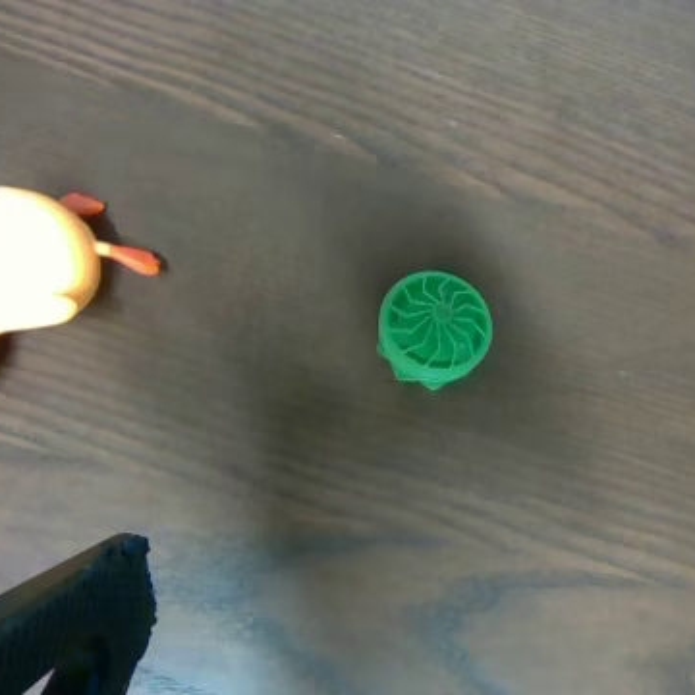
I need the width of the green round toy. (Unit: cm) Tell me briefly.
Answer:
The green round toy has a width of 5.1 cm.
what is distance of the green round toy to the camera
(Unit: cm) Tell me briefly.
Answer:
Measured from the camera, the green round toy is 28.0 cm away.
